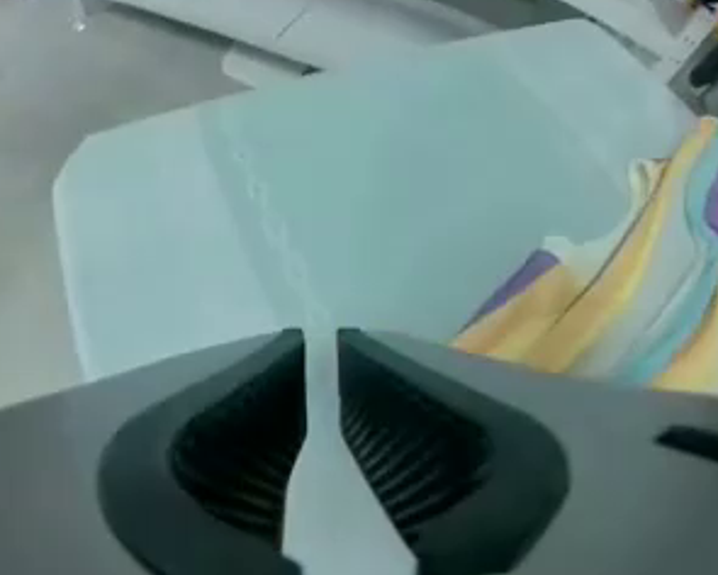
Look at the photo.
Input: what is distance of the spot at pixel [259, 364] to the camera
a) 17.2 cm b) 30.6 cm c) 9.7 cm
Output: c
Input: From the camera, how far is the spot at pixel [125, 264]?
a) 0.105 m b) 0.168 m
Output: b
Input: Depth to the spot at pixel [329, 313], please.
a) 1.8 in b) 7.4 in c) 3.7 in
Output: b
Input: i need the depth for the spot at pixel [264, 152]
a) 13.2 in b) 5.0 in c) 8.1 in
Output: c
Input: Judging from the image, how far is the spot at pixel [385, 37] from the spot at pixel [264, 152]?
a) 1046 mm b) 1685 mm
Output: a
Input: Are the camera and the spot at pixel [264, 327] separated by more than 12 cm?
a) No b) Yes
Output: b
